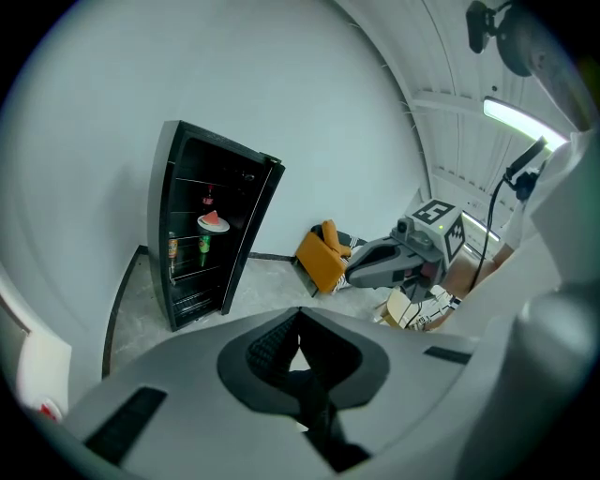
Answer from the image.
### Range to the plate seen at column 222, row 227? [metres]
Around 0.62 metres

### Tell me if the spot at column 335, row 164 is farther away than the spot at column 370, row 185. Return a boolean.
False

